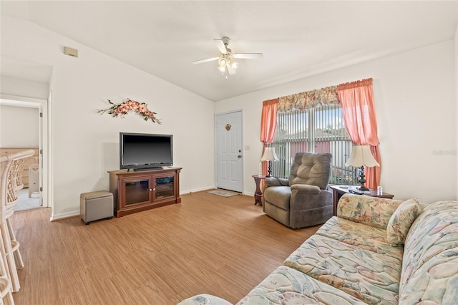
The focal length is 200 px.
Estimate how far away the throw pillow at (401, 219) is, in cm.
142.5
